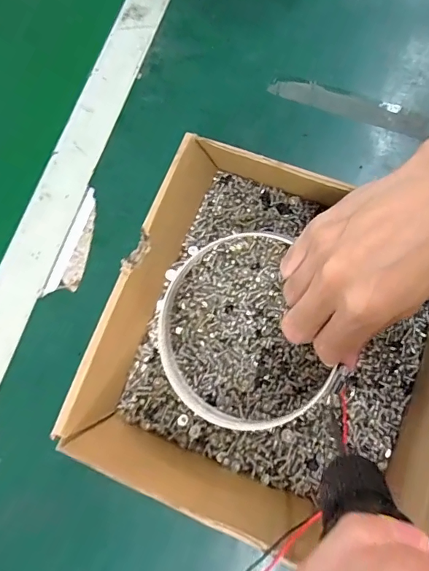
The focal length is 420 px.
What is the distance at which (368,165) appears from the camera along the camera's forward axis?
1.025 ft

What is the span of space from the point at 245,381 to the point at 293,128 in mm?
195

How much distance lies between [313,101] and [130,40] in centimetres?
17.3

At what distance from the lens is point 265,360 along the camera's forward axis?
12.41 inches

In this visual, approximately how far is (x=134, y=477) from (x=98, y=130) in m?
0.252

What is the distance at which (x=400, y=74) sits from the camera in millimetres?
308

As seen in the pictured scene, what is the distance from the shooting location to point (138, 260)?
0.911 feet

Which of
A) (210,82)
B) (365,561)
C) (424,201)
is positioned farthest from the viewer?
(210,82)

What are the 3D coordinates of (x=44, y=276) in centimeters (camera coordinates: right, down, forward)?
(-12.8, -1.3, 36.0)

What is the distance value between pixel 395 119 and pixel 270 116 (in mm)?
104

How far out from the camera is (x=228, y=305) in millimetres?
323

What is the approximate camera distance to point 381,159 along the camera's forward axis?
0.311m

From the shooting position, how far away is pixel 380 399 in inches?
11.83

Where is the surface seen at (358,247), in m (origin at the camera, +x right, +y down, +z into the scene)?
(0.074, -0.020, 0.213)

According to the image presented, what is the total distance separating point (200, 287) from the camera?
0.328 meters

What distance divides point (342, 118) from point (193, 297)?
7.24 inches

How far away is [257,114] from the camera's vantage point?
0.333 metres

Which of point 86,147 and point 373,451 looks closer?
point 373,451

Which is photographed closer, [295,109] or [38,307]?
[295,109]

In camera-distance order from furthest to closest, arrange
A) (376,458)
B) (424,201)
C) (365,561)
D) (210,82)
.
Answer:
(210,82), (376,458), (424,201), (365,561)

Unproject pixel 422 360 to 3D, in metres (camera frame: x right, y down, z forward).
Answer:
(0.144, 0.050, 0.294)

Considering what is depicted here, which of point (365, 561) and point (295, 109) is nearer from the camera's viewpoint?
point (365, 561)

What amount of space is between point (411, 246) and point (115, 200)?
23.5 cm
